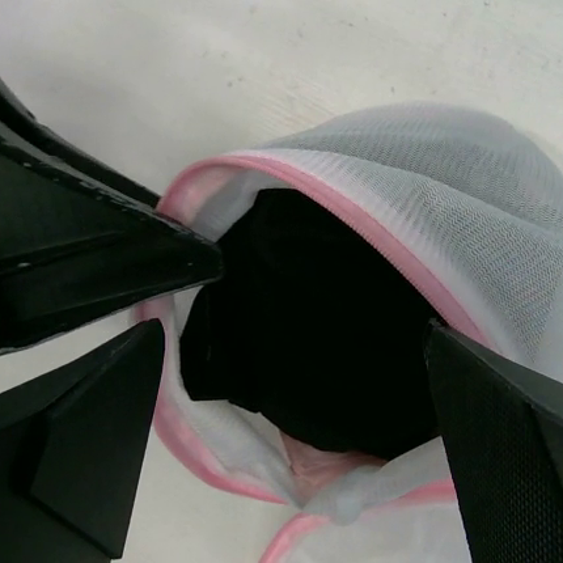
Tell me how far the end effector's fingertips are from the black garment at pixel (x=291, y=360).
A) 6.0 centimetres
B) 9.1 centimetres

A) 6.0 centimetres

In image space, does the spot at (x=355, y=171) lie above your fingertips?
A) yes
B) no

A) yes

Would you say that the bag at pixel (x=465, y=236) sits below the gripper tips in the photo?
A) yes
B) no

B) no

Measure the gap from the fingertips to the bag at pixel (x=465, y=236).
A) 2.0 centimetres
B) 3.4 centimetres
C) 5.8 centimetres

C) 5.8 centimetres

